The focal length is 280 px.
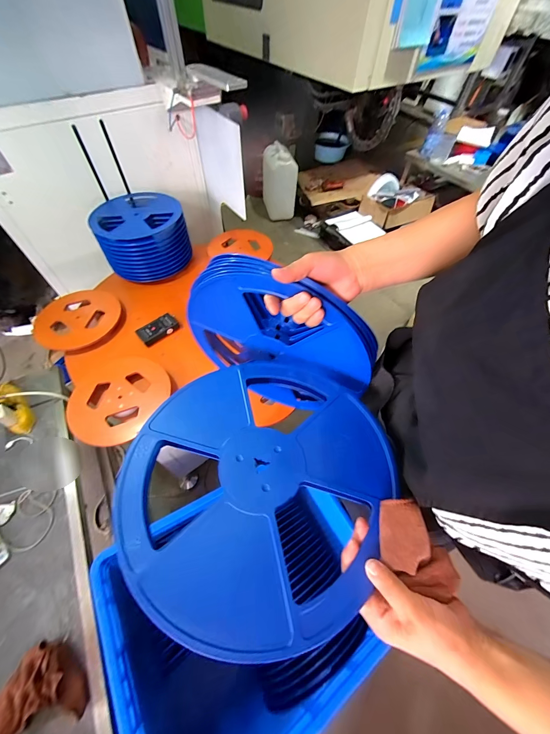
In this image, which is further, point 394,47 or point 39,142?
point 394,47

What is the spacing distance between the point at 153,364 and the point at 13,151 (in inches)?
32.88

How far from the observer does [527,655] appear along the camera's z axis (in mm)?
245

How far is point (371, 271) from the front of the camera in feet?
1.16

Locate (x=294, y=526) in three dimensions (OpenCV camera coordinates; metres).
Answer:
(0.024, 0.196, 0.342)

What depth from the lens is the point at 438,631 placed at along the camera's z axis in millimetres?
240

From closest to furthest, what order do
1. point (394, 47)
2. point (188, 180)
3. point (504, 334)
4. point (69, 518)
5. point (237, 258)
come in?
point (504, 334) → point (237, 258) → point (69, 518) → point (188, 180) → point (394, 47)

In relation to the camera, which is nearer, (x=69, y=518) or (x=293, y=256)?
(x=69, y=518)

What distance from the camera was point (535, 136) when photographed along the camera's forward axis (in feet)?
0.69

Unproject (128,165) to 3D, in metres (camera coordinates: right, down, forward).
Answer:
(-0.562, -0.769, 1.065)

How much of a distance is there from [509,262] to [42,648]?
922mm

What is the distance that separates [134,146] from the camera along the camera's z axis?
1.02 metres

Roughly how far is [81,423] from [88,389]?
105 mm

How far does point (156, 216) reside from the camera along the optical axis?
40.10 inches

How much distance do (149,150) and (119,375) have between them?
0.86 meters

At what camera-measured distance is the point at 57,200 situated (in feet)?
3.45

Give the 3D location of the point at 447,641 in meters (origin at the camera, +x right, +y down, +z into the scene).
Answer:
(0.148, 0.236, 0.239)

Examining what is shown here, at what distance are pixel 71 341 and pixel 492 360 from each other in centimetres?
109.3

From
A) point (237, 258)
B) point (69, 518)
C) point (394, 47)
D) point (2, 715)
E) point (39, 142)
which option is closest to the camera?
point (237, 258)

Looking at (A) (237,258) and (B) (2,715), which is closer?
(A) (237,258)

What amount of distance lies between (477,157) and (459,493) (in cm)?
256.7

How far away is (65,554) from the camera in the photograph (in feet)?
2.17

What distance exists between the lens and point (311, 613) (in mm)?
255
